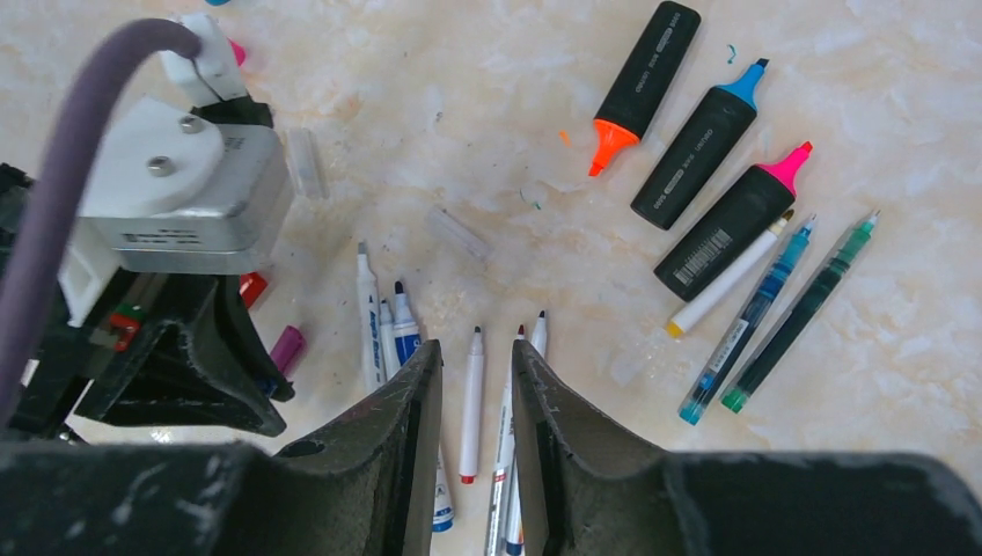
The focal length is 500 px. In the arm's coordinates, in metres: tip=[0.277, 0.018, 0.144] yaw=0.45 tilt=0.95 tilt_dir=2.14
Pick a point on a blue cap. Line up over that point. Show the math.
Blue cap: pixel (741, 87)
Where the gripper would land: (520, 334)
Error right in the image ≈ 0.115 m
Error up in the image ≈ 0.128 m
Image right, in the arm's axes = (cos(yaw), sin(yaw)) = (cos(0.45), sin(0.45)) = (0.900, 0.435)
Image up, in the arm's axes = (-sin(yaw), cos(yaw)) = (-0.435, 0.900)
Move = error right * image right + error up * image up = 0.115 * (0.900, 0.435) + 0.128 * (-0.435, 0.900) = (0.048, 0.165) m
New position = tip + move = (0.277, 0.018) + (0.048, 0.165) = (0.325, 0.183) m
Length of the move = sqrt(0.048^2 + 0.165^2) = 0.172 m
Lined up to begin with (within 0.02 m)? 0.172 >= 0.02, so no
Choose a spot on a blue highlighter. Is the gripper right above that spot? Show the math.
Blue highlighter: pixel (724, 115)
Where the gripper would land: (520, 334)
Error right in the image ≈ 0.105 m
Error up in the image ≈ 0.111 m
Image right, in the arm's axes = (cos(yaw), sin(yaw)) = (cos(0.45), sin(0.45)) = (0.900, 0.435)
Image up, in the arm's axes = (-sin(yaw), cos(yaw)) = (-0.435, 0.900)
Move = error right * image right + error up * image up = 0.105 * (0.900, 0.435) + 0.111 * (-0.435, 0.900) = (0.046, 0.146) m
New position = tip + move = (0.277, 0.018) + (0.046, 0.146) = (0.323, 0.164) m
Length of the move = sqrt(0.046^2 + 0.146^2) = 0.153 m
Lined up (within 0.02 m)? 0.153 >= 0.02, so no
